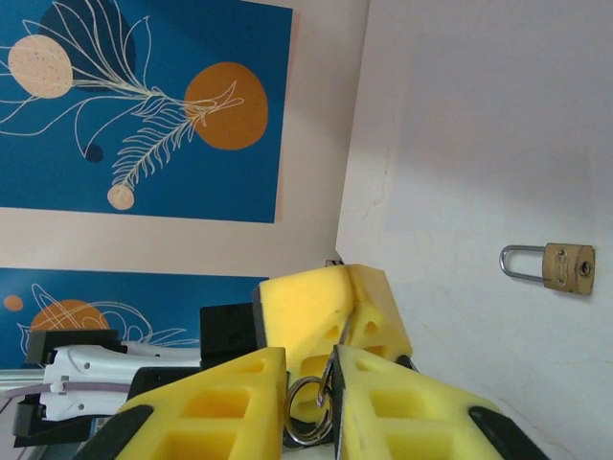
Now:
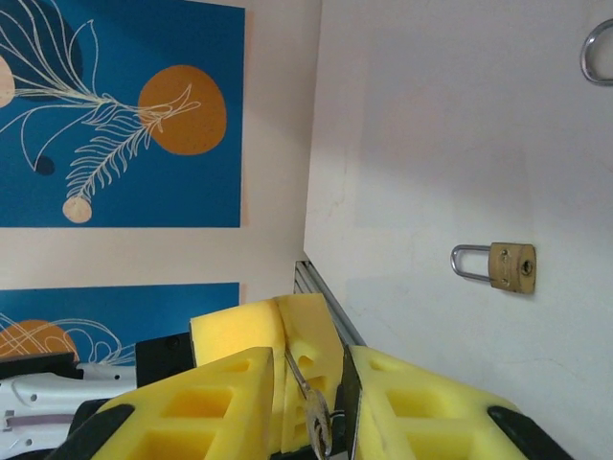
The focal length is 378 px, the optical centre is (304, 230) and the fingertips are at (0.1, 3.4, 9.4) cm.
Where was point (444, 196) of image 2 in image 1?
[495, 198]
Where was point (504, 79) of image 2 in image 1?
[567, 81]
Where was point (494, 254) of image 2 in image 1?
[550, 254]
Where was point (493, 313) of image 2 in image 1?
[544, 314]
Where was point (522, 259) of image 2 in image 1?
[580, 260]
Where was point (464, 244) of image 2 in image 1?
[515, 245]
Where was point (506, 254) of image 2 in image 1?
[563, 254]
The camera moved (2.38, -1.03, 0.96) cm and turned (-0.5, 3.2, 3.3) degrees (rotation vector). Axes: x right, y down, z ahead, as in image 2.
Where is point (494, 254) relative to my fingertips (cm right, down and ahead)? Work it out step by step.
In image 1: (550, 254)
Lens distortion: small
Corrected for the turn = (550, 254) rotated by (0.5, -3.2, -3.3) degrees = (522, 237)
Shift in x = 522 - 494 = 28 px
Pixels from centre = 522 - 304 = 218 px
Depth = (focal length * move right - pixels from centre * move ahead) / shift = (378 * 2.38 - 218 * 0.96) / 28 = (899.64 - 209.28) / 28 = 690.36 / 28 = 24.7 cm
Right of the camera = (x - centre x) * depth / focal length = (494 - 304) * 24.7 / 378 = 12.4 cm
Down from the camera = (y - centre y) * depth / focal length = (254 - 230) * 24.7 / 378 = 1.6 cm
Offset = (right, down, depth) - fingertips = (12.4, 1.6, 24.7) - (0.1, 3.4, 9.4) = (12.3, -1.8, 15.3) cm
Between the fingers? no
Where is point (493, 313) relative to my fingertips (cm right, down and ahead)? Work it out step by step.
In image 1: (544, 314)
Lens distortion: small
Corrected for the turn = (544, 314) rotated by (0.5, -3.2, -3.3) degrees = (519, 295)
Shift in x = 519 - 493 = 26 px
Pixels from centre = 519 - 304 = 215 px
Depth = (focal length * move right - pixels from centre * move ahead) / shift = (378 * 2.38 - 215 * 0.96) / 26 = (899.64 - 206.4) / 26 = 693.24 / 26 = 26.7 cm
Right of the camera: about 13.5 cm
Down from the camera: about 6.0 cm
Offset = (right, down, depth) - fingertips = (13.5, 6.0, 26.7) - (0.1, 3.4, 9.4) = (13.4, 2.6, 17.3) cm
Between the fingers? no
